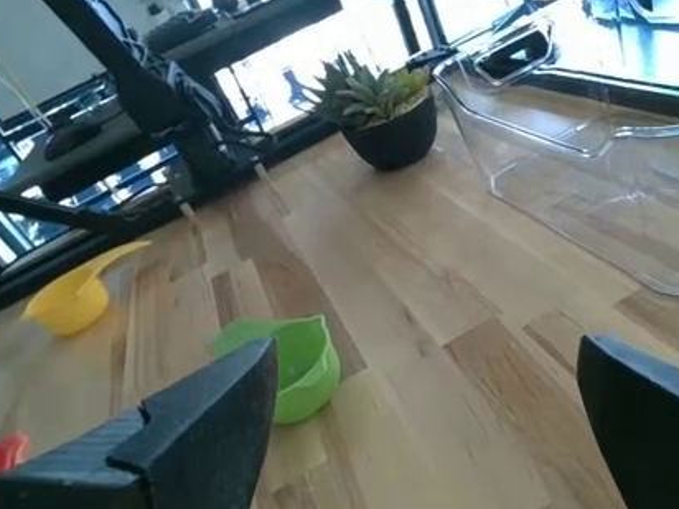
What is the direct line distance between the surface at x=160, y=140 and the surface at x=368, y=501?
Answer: approx. 56.7 cm
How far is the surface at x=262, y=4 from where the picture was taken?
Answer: approx. 134.5 cm
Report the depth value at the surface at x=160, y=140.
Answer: approx. 70.0 cm
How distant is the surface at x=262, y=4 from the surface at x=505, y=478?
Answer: approx. 134.6 cm
